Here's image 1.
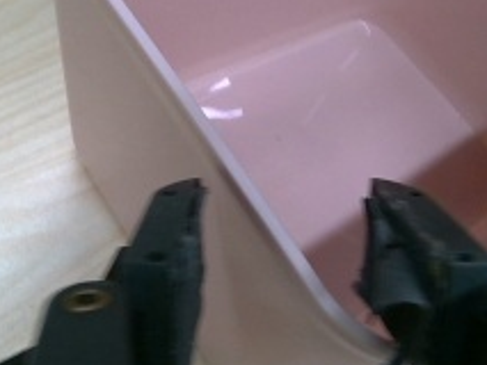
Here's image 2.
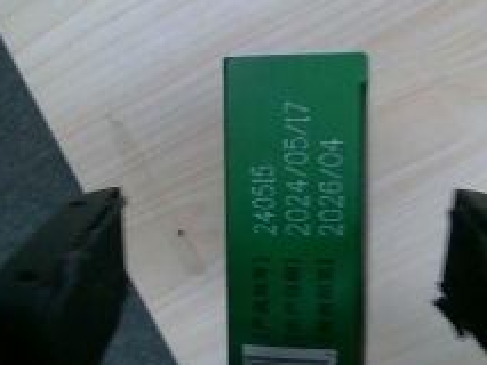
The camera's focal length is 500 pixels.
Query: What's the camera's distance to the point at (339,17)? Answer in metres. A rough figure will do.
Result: Its depth is about 0.23 metres.
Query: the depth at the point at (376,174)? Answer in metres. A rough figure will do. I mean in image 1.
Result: It's 0.26 metres away.
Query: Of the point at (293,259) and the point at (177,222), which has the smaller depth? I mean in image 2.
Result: The point at (293,259), I think.
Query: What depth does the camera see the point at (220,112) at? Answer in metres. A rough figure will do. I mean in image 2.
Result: The camera is 0.24 metres from the point at (220,112).
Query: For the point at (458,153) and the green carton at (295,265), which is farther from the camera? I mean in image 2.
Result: Looks like the point at (458,153).
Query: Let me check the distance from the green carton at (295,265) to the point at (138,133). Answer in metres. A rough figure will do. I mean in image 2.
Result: Just about 0.16 metres.
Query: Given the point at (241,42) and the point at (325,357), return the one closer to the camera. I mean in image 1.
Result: The point at (325,357) is the nearer one.
